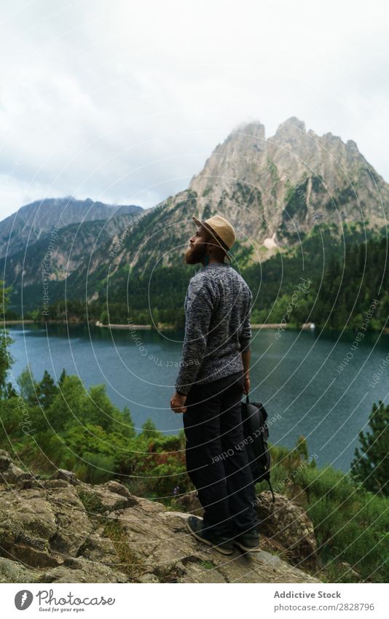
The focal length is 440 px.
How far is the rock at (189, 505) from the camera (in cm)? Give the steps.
Opposite edges: (176, 506), (202, 506)
Physical size ≈ 29.0 cm
Apparent size = 202 − 176 = 26 px
Depth = focal length × physical size / apparent size = 440 × 29.0 / 26 = 490.8 cm
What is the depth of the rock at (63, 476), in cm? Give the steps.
Opposite edges: (53, 473), (78, 480)
Physical size ≈ 26.2 cm
Apparent size = √((78 − 53)² + (480 − 473)²) = 26 px
Depth = focal length × physical size / apparent size = 440 × 26.2 / 26 = 443.4 cm
